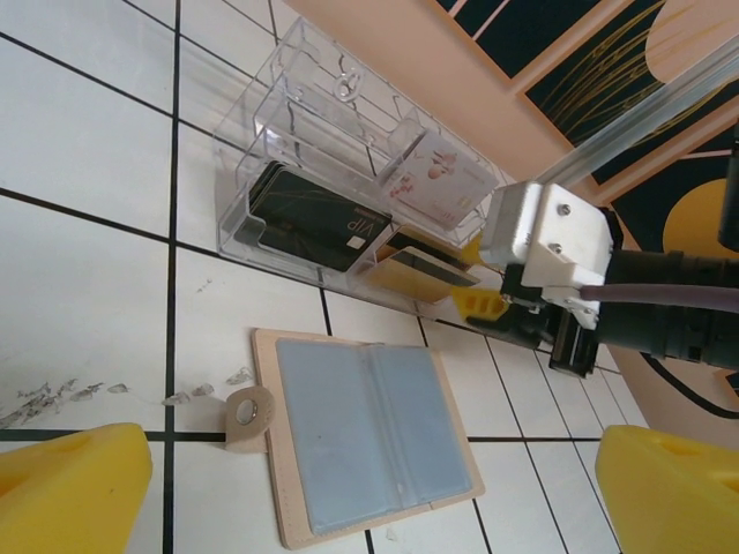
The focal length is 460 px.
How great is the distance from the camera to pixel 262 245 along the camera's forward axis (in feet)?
0.89

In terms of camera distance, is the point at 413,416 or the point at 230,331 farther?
the point at 413,416

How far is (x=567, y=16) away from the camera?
64.7 centimetres

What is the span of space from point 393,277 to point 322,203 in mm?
93

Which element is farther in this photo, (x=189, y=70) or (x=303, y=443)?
(x=189, y=70)

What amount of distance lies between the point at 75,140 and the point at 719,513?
27.4 cm

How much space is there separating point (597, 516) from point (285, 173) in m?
0.40

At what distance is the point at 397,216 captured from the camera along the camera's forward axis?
0.979 ft

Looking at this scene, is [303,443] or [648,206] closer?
[303,443]

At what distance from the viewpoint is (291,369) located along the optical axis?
0.24 metres

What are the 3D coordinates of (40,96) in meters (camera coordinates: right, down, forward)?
(-0.162, -0.091, 0.225)

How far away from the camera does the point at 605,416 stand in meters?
0.55

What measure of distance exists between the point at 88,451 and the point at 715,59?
1.00 meters

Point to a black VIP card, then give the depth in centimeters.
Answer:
(312, 219), 27.0 centimeters

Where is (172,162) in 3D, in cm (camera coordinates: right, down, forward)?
(-11.3, -6.8, 26.4)

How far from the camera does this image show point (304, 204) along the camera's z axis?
0.26m

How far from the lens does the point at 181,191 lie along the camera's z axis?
25.8cm

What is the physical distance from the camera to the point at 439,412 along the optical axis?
305 mm
